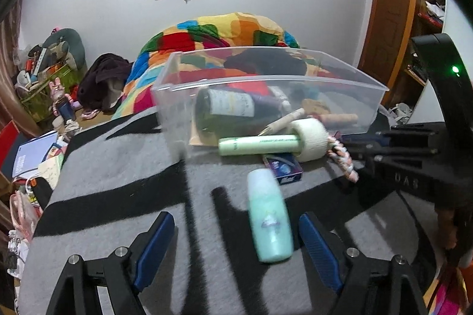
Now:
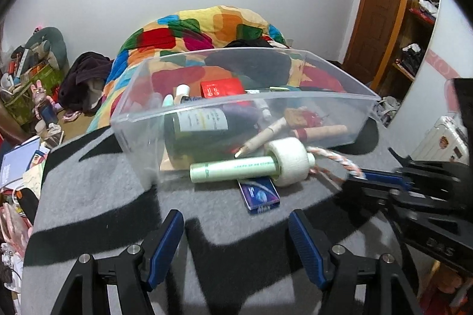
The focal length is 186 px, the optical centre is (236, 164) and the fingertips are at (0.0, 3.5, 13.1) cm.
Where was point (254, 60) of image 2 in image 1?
[273, 60]
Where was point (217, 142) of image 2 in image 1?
[244, 122]
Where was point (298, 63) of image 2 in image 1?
[313, 69]
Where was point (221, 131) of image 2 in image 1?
[247, 116]
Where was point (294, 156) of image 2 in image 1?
[315, 134]
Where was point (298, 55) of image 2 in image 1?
[313, 60]
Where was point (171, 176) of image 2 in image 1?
[199, 152]
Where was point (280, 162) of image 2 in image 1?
[302, 138]
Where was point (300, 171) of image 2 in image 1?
[320, 148]
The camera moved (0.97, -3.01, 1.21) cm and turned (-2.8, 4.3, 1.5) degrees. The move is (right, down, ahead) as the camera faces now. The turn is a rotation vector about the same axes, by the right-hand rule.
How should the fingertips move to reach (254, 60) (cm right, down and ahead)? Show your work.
Match in image 1: (273, 60)
Lens distortion: too large to triangulate
Depth by eye ≈ 24.4 cm
Right of the camera ≈ 2.6 cm
Down from the camera ≈ -15.6 cm
Offset = (right, down, depth) − fingertips = (2.6, -15.6, 24.4) − (0.0, 3.5, 13.1) = (2.6, -19.1, 11.3) cm
Is that point where the fingertips would close? no
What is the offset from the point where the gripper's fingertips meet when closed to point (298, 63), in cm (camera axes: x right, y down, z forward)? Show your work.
Match in image 1: (313, 69)
Lens distortion: too large to triangulate
Depth by eye ≈ 26.5 cm
Right of the camera ≈ 10.4 cm
Down from the camera ≈ -16.9 cm
Offset = (right, down, depth) − fingertips = (10.4, -16.9, 26.5) − (0.0, 3.5, 13.1) = (10.4, -20.4, 13.4) cm
Is that point where the fingertips would close? no
